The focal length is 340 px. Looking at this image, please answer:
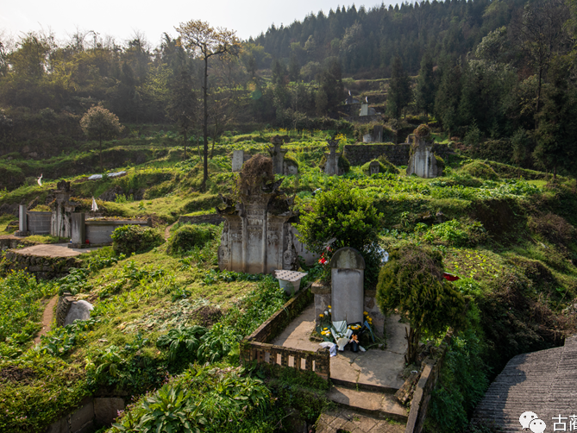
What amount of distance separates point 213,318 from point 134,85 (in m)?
51.3

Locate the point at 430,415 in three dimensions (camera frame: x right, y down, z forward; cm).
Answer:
(245, 342, 581)

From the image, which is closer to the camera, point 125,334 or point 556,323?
point 125,334

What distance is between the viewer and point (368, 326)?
25.1 ft

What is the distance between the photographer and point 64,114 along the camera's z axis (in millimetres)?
41997

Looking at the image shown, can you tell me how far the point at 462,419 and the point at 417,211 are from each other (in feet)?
34.2

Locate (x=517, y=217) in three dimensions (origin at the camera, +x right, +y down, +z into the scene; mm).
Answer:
(11261, 64, 16442)

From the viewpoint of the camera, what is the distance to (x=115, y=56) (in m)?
56.7

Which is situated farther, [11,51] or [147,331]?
[11,51]

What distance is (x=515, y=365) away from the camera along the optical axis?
8053 millimetres

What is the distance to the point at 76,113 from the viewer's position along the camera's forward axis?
145 ft

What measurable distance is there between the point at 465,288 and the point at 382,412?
567 centimetres

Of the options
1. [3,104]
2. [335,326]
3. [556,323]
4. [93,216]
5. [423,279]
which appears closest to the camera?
[423,279]

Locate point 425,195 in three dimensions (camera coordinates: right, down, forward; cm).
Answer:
(696, -107, 1708)

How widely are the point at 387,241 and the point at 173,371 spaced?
895 centimetres

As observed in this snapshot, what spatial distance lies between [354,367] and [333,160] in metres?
19.2

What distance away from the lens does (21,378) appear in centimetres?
612

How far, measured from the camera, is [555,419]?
5.54 m

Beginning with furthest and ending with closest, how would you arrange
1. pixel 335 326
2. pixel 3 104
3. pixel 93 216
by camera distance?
pixel 3 104
pixel 93 216
pixel 335 326

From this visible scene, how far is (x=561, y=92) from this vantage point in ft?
67.3

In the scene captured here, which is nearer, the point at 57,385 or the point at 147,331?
the point at 57,385

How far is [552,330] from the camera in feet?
29.4

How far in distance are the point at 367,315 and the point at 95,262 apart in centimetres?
1103
